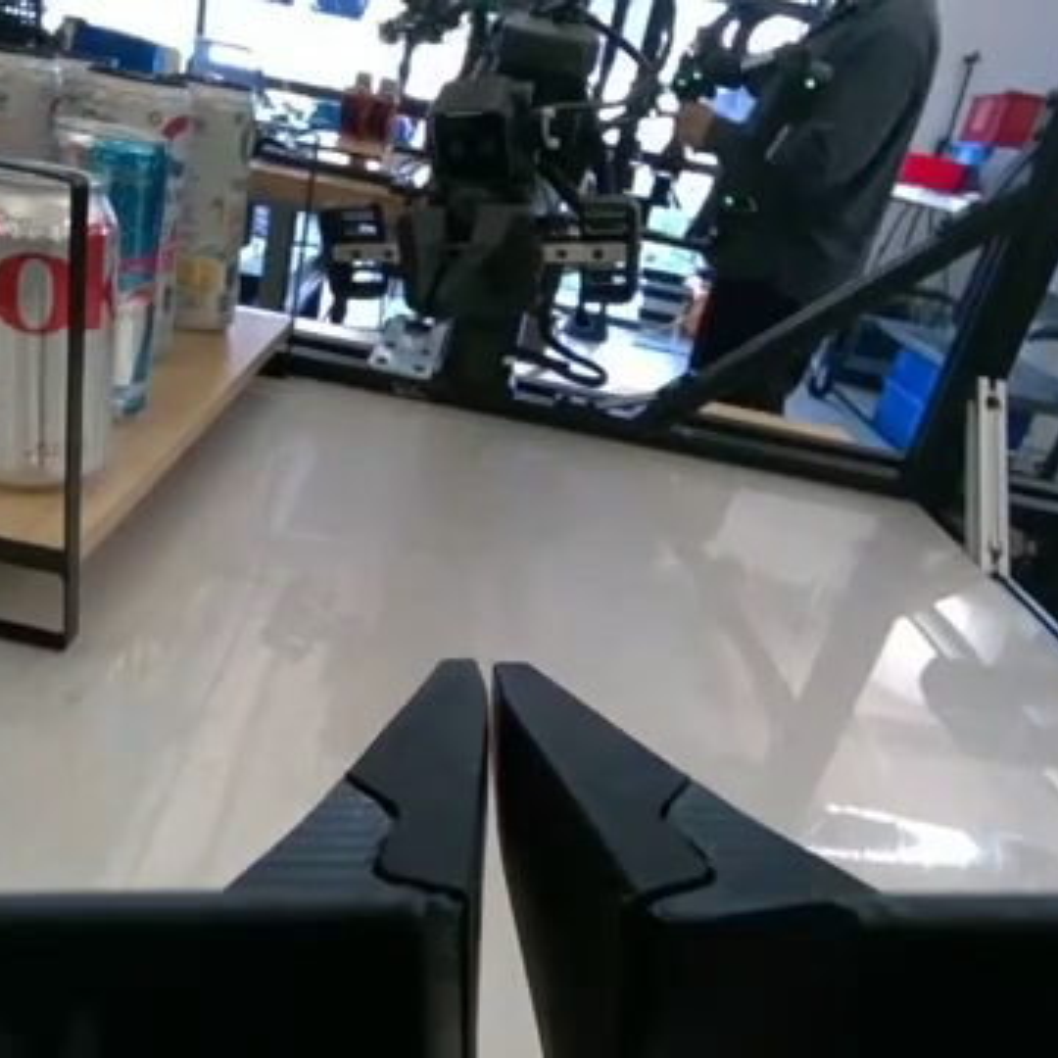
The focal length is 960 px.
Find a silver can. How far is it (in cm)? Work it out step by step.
Pixel: (216, 195)
Edges: (207, 330), (223, 87)
Size in pixels = sqrt((223 - 207)^2 + (330 - 87)^2) = 244 px
Physical size: about 15.1 cm
Distance = focal length * physical size / size in pixels = 960 * 15.1 / 244 = 59.4 cm
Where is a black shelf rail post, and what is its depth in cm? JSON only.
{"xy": [1012, 277], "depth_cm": 66.9}
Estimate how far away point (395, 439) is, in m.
0.665
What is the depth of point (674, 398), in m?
0.739
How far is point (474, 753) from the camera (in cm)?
8.0
